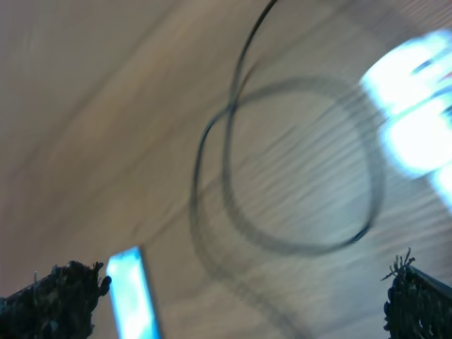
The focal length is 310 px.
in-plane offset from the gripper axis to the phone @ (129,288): Left by 17.0cm, then down by 26.7cm.
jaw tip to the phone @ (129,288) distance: 40.5cm.
